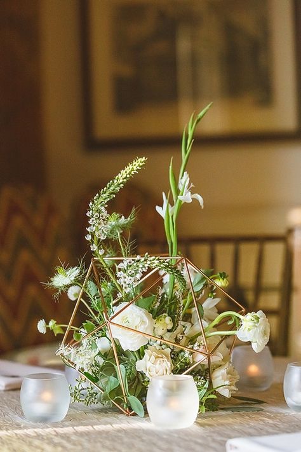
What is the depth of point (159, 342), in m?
1.772
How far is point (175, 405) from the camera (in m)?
1.677
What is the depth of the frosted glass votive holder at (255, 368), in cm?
196.9
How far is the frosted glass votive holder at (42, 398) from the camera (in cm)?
174.2
